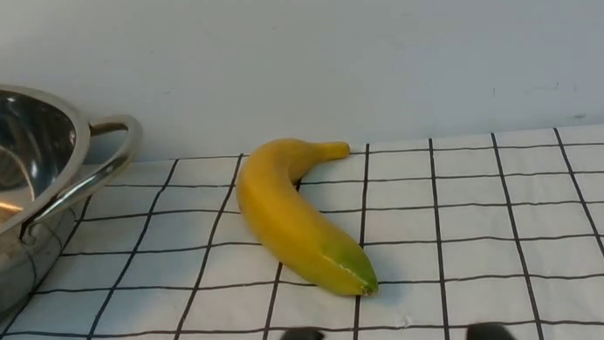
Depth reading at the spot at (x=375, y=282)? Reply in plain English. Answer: About 41.7cm.
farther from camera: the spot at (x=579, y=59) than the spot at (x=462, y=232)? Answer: yes
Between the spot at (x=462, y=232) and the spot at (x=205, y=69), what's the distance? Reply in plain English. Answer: About 22.4cm.
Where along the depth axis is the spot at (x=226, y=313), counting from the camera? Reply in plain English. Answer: I'd say 43.6cm.
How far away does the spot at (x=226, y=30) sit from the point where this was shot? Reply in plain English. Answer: The spot at (x=226, y=30) sits about 56.1cm away.
